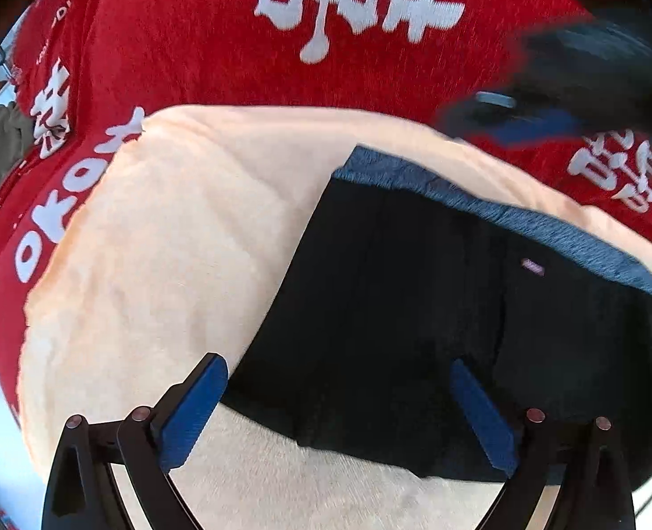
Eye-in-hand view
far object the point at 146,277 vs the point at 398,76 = the point at 398,76
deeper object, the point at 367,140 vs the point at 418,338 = the point at 367,140
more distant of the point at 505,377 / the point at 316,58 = the point at 316,58
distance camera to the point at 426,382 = 11.6 cm
